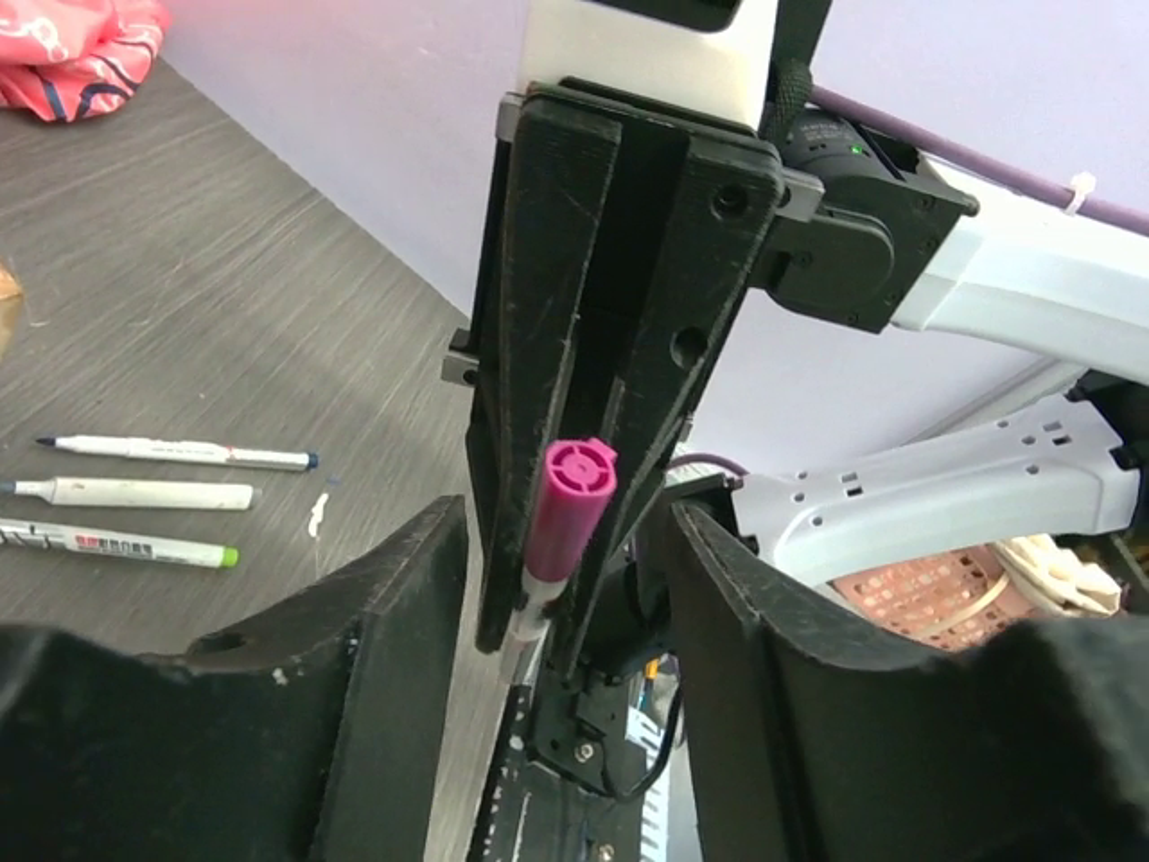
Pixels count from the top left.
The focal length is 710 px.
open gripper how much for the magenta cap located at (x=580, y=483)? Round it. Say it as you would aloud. One centimetre
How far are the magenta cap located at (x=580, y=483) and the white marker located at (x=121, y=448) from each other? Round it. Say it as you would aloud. Thirty-one centimetres
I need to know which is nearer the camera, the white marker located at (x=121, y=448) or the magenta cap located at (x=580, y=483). The magenta cap
